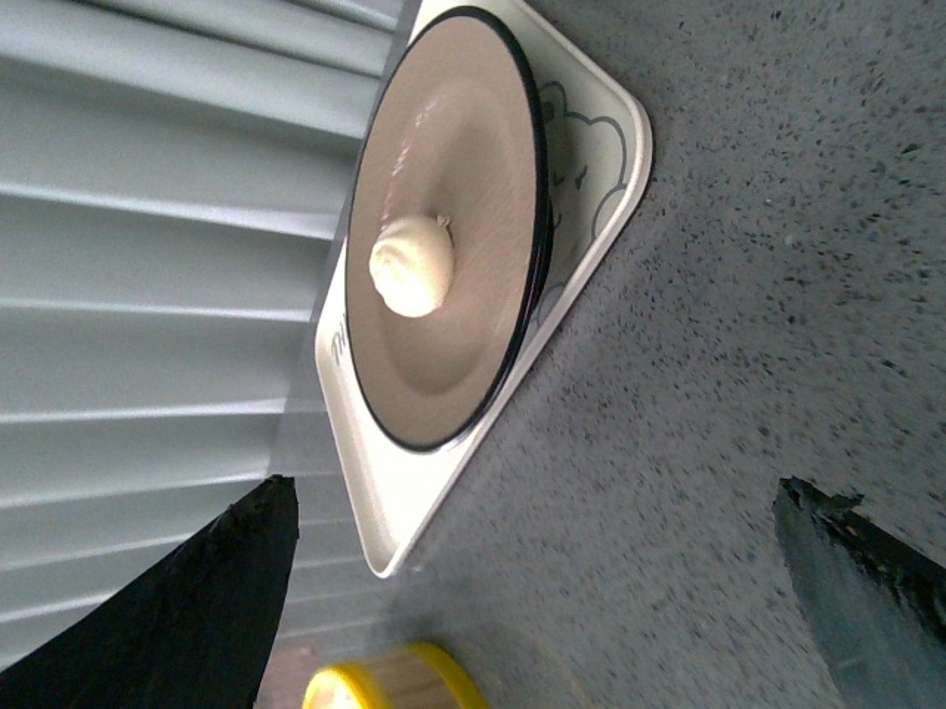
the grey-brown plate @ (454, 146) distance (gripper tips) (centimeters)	25
